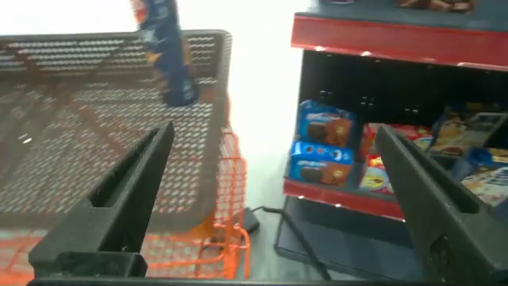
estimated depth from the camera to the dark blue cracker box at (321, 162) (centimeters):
56
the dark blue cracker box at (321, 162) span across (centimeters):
13
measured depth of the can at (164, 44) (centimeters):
33
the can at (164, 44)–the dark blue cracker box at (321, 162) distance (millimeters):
385
